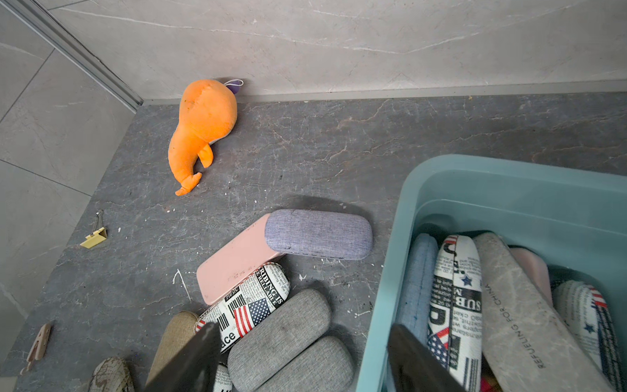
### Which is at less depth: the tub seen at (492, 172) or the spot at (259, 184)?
the tub seen at (492, 172)

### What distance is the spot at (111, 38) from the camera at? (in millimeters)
about 525 mm

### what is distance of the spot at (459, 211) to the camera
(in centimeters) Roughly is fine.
about 24 cm

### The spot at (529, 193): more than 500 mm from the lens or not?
no

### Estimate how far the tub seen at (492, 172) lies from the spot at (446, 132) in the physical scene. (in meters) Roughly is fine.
about 0.24 m

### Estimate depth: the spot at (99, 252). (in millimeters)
about 496 mm

